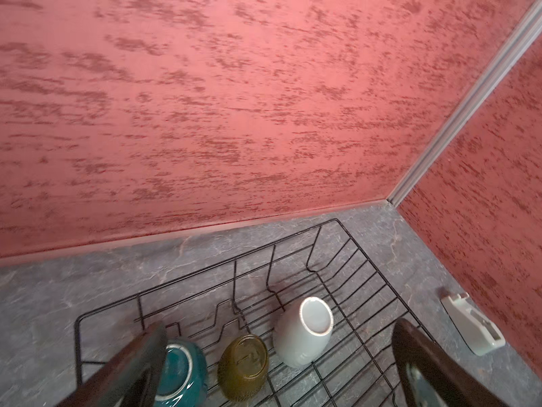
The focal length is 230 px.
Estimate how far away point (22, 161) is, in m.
0.32
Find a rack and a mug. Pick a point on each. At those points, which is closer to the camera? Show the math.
Rack: at (318, 263), depth ≈ 55.7 cm
Mug: at (305, 325), depth ≈ 31.7 cm
Compare the depths: 31.7 < 55.7
Answer: mug
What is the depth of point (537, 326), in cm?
55.1
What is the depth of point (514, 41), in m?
0.52
